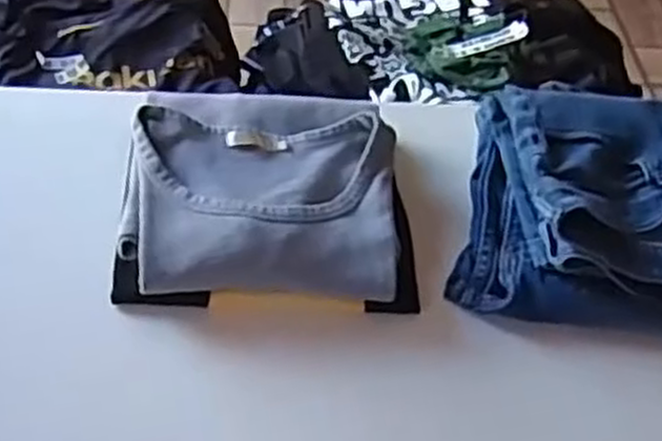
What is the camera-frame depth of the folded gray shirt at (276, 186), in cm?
73.1
